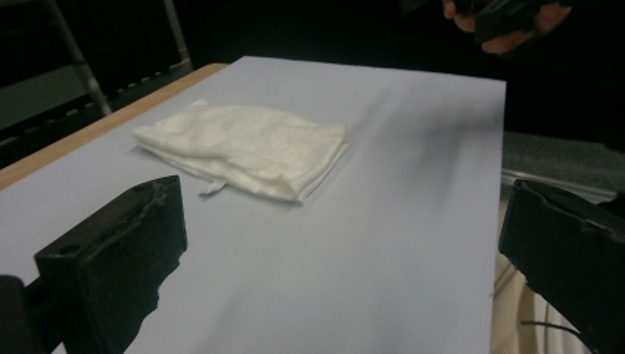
Please determine whether the spot at column 610, row 165 is closer to the camera than the spot at column 355, row 251. Return a boolean.
Answer: false
The spot at column 338, row 83 vs the spot at column 326, row 146: is the first one farther from the camera? Return a boolean.
Answer: true
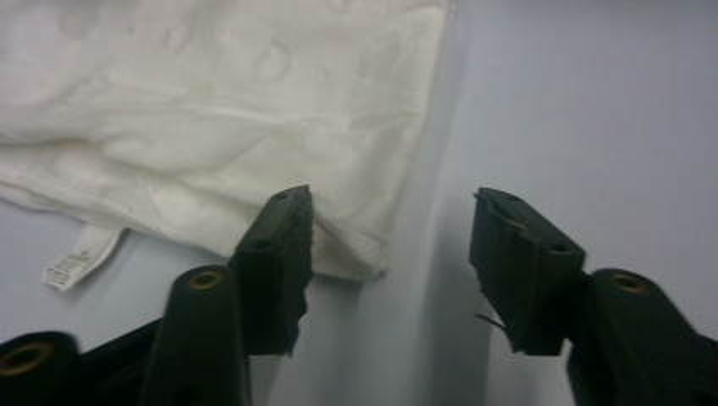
The spot at column 60, row 178 vs the spot at column 451, row 56: is the first one farther from the camera? Return a boolean.
Answer: false
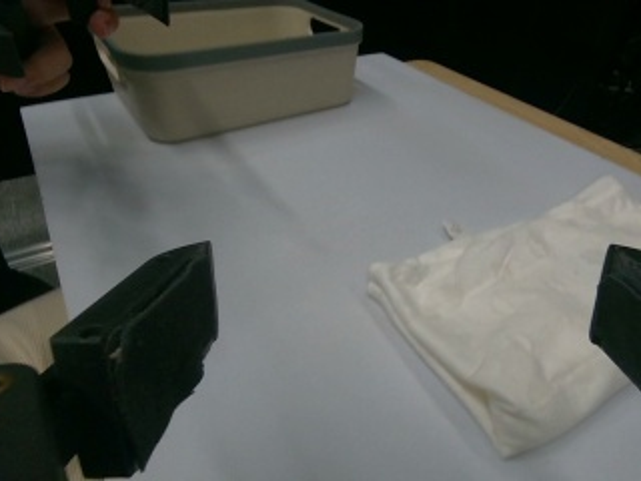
The spot at column 195, row 67 vs the spot at column 609, row 393: is the first one farther from the camera? Return a boolean.
Answer: true
